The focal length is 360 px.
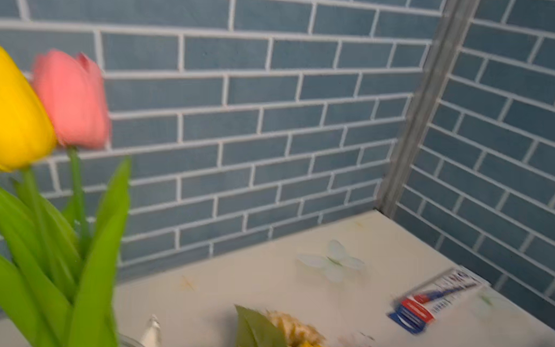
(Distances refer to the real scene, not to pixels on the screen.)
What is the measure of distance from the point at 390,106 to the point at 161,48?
1.452ft

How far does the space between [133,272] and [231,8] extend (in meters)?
0.34

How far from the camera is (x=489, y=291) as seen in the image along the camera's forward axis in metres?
0.61

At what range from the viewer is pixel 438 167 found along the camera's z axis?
2.441ft

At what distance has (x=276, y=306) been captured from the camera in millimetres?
480

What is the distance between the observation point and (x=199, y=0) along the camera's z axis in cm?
42.2

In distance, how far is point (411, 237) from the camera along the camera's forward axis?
2.325 ft

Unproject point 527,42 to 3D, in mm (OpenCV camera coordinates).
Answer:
(369, -174, 623)

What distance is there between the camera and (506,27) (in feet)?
2.11

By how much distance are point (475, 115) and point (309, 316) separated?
0.45 m

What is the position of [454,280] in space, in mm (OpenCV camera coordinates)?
(281, 166, 591)

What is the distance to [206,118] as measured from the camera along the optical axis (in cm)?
48.6

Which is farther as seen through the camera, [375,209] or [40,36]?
[375,209]

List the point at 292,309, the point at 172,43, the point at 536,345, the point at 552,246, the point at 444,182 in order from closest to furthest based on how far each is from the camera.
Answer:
the point at 172,43 → the point at 292,309 → the point at 536,345 → the point at 552,246 → the point at 444,182

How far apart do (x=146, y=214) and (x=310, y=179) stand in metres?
0.30

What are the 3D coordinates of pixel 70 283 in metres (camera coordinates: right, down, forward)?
(-0.104, 0.052, 0.165)

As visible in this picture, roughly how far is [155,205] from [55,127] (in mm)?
340

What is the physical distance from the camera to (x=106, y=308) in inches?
6.82

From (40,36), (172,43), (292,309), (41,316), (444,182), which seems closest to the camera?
(41,316)

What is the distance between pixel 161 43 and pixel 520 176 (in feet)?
1.92

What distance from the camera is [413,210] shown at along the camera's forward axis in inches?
31.19

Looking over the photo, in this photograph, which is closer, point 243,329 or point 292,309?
point 243,329

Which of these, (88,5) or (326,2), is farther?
(326,2)
